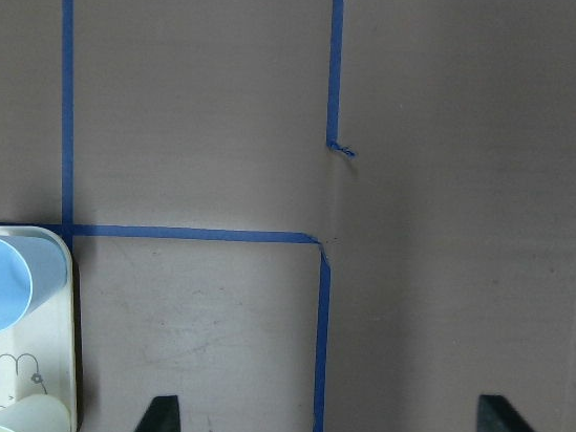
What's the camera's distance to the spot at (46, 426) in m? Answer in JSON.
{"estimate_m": 0.419}

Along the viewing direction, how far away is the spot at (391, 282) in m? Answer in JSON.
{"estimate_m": 0.453}

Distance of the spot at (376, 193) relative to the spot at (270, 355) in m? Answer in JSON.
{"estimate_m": 0.183}

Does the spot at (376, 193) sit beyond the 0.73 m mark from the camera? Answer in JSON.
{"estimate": false}

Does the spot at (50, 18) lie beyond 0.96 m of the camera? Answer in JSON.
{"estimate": false}

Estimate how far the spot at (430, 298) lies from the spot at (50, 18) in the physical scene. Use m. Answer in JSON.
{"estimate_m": 0.429}

